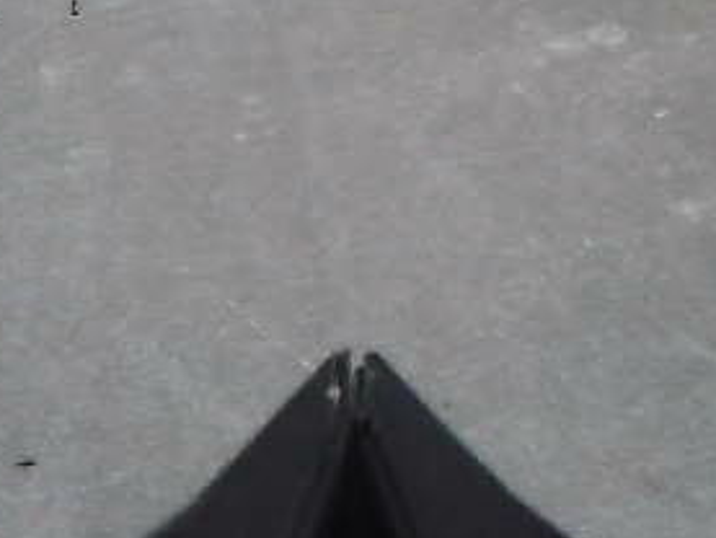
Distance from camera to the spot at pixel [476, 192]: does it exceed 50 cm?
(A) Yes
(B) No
(B) No
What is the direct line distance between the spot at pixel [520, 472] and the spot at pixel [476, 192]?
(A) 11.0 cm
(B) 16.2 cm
(A) 11.0 cm
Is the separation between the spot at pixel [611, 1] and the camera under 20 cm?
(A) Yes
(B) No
(B) No
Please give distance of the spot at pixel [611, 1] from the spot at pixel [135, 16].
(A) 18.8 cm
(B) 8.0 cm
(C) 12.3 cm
(A) 18.8 cm
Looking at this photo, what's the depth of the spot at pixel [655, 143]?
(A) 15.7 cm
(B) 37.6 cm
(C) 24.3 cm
(B) 37.6 cm
